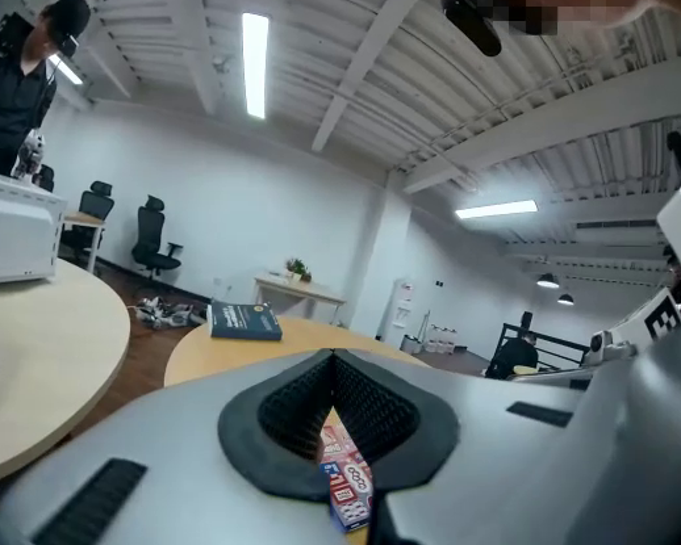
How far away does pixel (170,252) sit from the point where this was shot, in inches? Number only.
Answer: 88.3
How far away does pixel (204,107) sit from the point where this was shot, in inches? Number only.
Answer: 75.4
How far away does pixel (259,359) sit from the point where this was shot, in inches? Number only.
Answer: 21.8
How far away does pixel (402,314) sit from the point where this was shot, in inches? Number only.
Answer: 133.8
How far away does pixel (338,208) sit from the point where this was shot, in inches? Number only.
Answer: 120.7
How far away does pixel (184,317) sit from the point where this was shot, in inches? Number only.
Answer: 67.9
